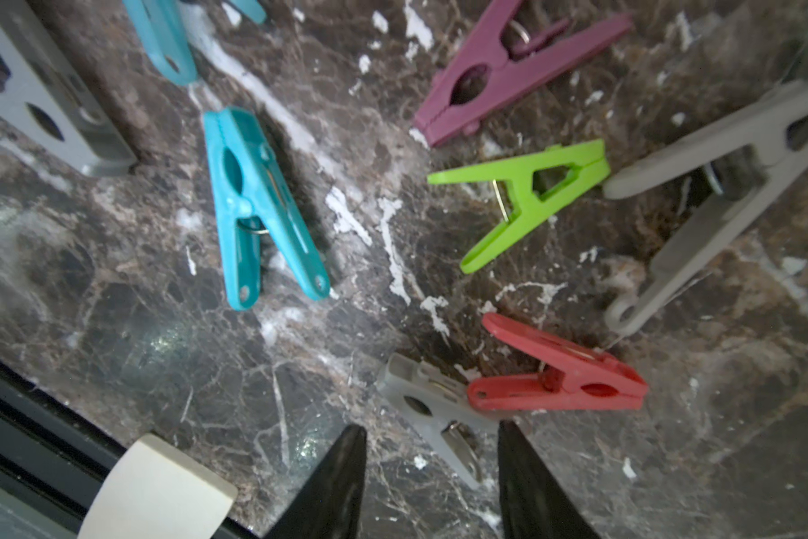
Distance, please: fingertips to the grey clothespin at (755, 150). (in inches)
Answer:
4.4
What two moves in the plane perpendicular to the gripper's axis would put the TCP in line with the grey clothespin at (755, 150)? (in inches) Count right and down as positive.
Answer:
(3.1, -3.1)
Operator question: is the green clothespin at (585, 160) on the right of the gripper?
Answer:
Yep.
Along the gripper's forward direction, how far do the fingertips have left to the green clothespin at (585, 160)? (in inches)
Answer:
0.9
